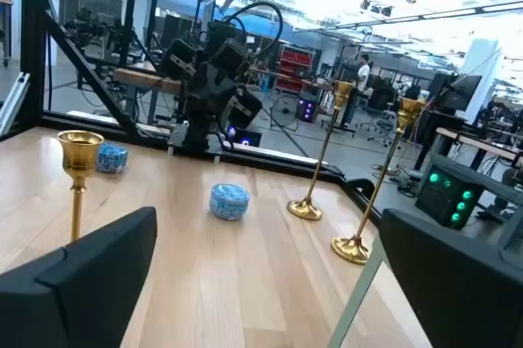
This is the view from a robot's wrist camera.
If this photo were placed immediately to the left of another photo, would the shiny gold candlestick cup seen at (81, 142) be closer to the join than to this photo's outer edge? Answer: no
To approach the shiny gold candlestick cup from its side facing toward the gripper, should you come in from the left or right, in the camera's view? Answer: right
